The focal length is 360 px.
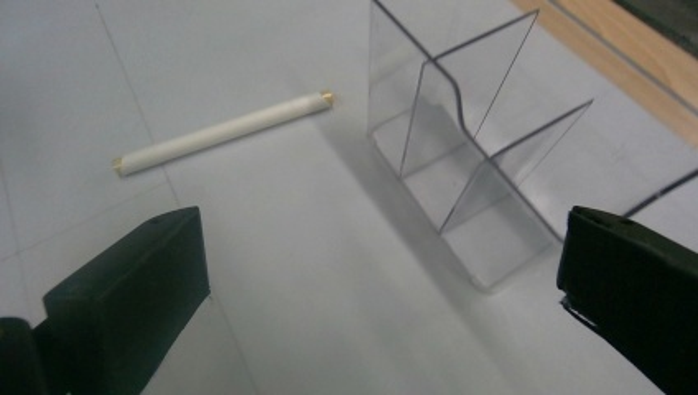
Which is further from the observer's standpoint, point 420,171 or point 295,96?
point 295,96

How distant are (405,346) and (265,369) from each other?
0.072m

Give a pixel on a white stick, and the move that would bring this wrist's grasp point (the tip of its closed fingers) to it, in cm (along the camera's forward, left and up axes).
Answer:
(223, 130), offset (11.9, 9.0, 4.9)

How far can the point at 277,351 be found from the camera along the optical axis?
0.184 meters

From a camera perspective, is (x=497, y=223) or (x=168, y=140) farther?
(x=168, y=140)

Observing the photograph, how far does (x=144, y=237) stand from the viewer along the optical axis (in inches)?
2.88

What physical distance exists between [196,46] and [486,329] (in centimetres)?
28.1

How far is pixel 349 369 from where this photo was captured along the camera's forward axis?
18.0cm

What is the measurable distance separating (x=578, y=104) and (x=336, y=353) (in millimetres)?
229

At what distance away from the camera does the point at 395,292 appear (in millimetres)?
196

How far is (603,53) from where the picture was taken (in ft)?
0.961

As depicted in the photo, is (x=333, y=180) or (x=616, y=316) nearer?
(x=616, y=316)

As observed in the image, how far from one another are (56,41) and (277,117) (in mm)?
202

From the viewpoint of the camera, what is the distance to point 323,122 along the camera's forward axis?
0.244 metres

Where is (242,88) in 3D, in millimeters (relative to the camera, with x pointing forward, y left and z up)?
(259, 76, 79)

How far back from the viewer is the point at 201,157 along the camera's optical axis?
23.4cm

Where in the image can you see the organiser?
[460,155]

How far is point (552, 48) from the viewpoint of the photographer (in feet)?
0.882

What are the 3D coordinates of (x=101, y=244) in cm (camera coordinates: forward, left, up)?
(21.0, 14.6, -2.8)
